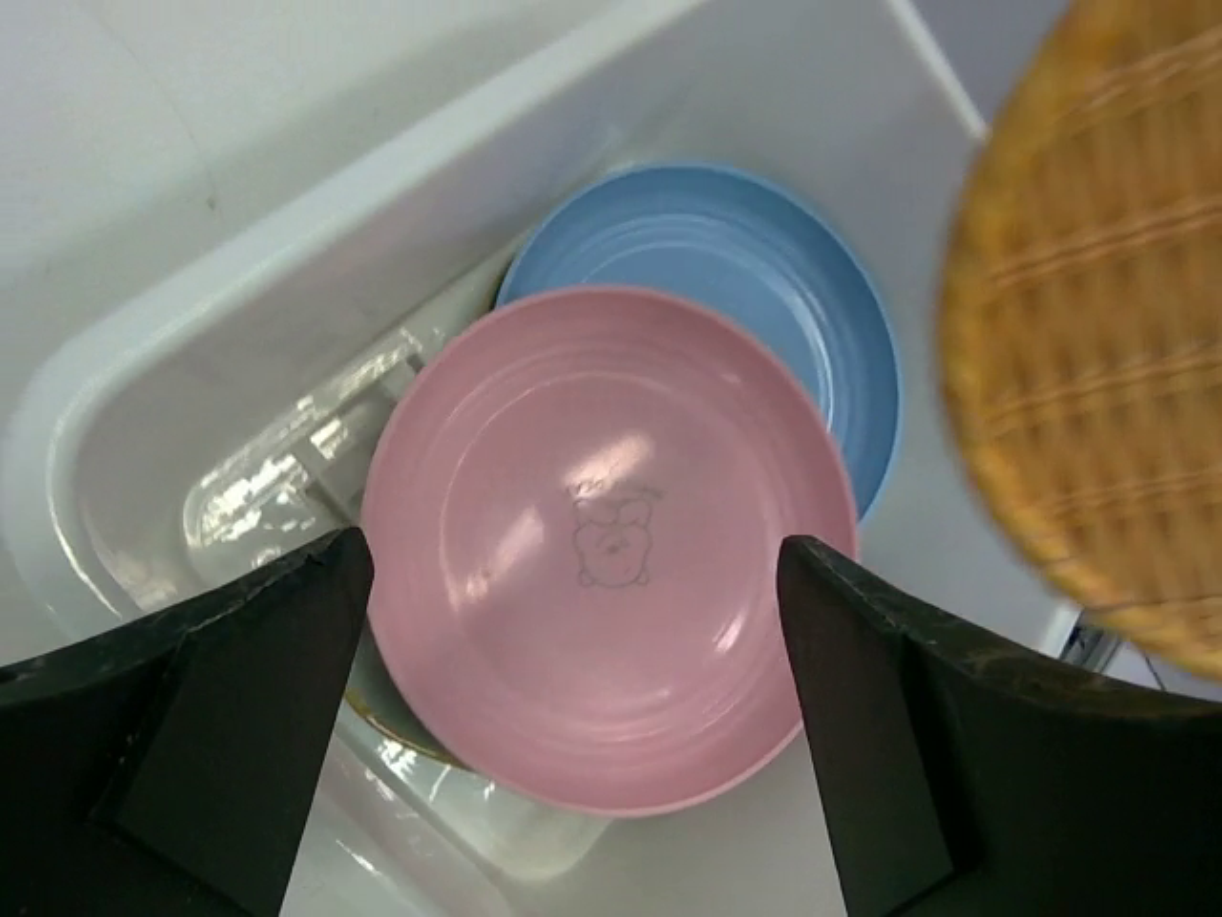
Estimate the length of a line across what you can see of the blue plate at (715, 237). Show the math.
Actual size ≈ 18.1 cm
Edges: (565, 203), (899, 397)
Size in the image = sqrt((899 - 565)^2 + (397 - 203)^2) = 386 px
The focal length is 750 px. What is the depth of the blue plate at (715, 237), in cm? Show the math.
Depth = focal length * actual size / size in the image = 750 * 18.1 / 386 = 35.2 cm
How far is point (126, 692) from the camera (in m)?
0.08
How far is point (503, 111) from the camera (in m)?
0.19
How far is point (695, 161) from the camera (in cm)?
36.7
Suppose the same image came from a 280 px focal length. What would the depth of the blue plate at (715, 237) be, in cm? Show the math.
Depth = focal length * actual size / size in the image = 280 * 18.1 / 386 = 13.1 cm
